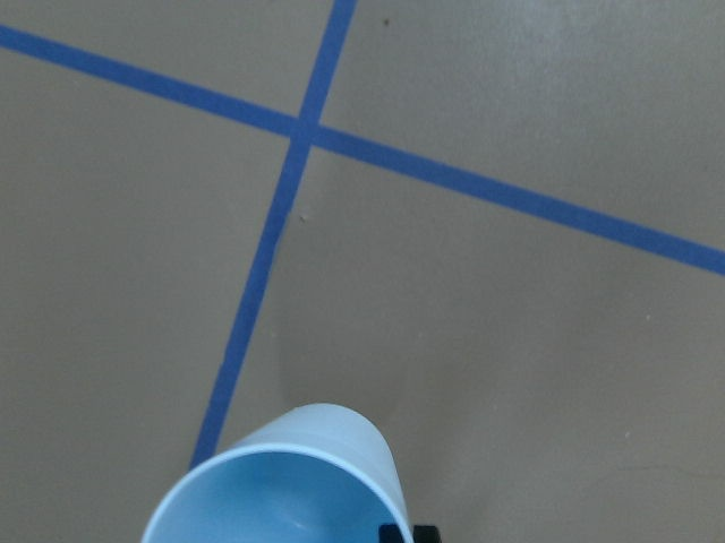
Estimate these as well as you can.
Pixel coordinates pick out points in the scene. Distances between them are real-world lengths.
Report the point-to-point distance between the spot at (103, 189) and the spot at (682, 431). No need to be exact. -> 29 cm
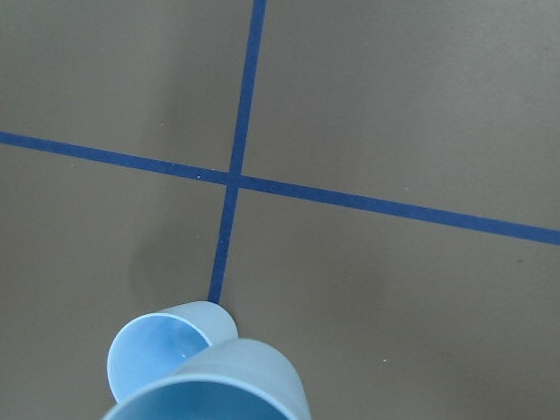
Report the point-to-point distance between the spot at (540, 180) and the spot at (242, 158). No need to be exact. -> 22 cm
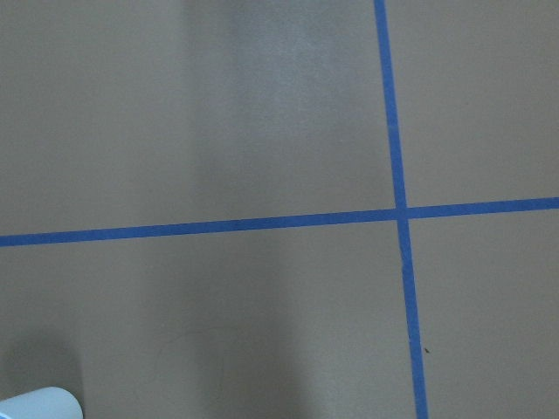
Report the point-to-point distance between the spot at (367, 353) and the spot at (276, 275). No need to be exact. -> 10 cm
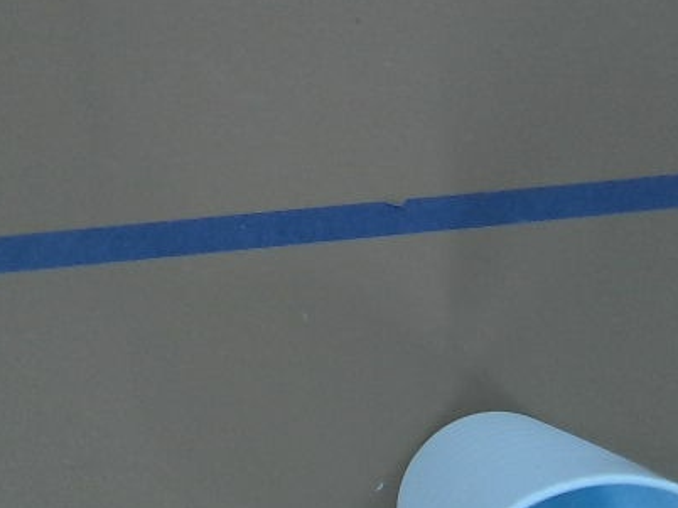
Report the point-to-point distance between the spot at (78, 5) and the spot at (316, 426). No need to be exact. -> 13 cm
